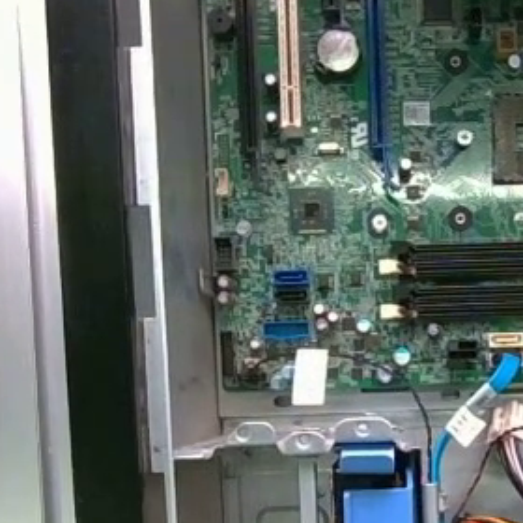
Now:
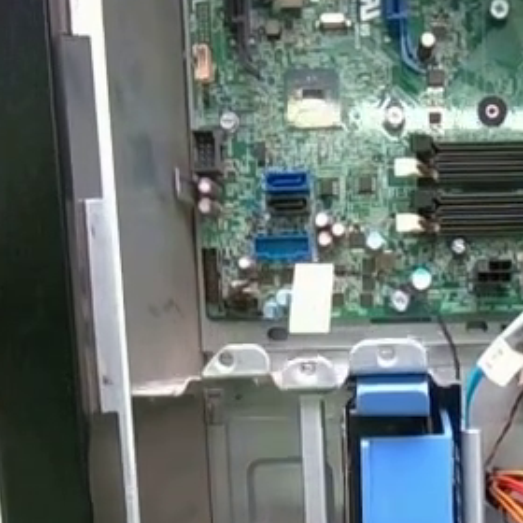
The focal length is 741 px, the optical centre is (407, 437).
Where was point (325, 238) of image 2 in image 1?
[322, 323]
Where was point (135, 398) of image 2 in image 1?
[176, 461]
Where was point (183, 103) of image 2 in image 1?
[206, 215]
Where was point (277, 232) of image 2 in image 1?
[282, 318]
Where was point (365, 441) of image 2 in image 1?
[346, 493]
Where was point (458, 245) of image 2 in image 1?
[433, 328]
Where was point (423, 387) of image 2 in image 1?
[389, 452]
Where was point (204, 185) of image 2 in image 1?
[223, 281]
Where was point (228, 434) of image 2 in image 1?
[241, 486]
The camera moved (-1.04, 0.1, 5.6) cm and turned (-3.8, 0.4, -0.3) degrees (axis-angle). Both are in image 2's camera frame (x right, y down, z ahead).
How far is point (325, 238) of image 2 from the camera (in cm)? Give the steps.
In image 1: (322, 323)
Lens distortion: small
Corrected for the turn = (322, 323) rotated by (3.8, -0.4, 0.3) degrees = (316, 272)
Shift in y = 272 - 238 = 34 px
Pixels from centre = 272 - 437 = -165 px
Depth = (focal length * move down - pixels from centre * move ahead) / shift = (741 * 0.1 - (-165) * 5.6) / 34 = (74.1 - (-924)) / 34 = 998.1 / 34 = 29.4 cm
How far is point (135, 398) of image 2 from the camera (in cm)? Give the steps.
In image 1: (176, 461)
Lens distortion: small
Corrected for the turn = (176, 461) rotated by (3.8, -0.4, 0.3) degrees = (170, 411)
Shift in x = 170 - 135 = 35 px
Pixels from centre = 170 - 407 = -237 px
Depth = (focal length * move right - pixels from centre * move ahead) / shift = (741 * (-1.04) - (-237) * 5.6) / 35 = (-770.64 - (-1327.2)) / 35 = 556.56 / 35 = 15.9 cm
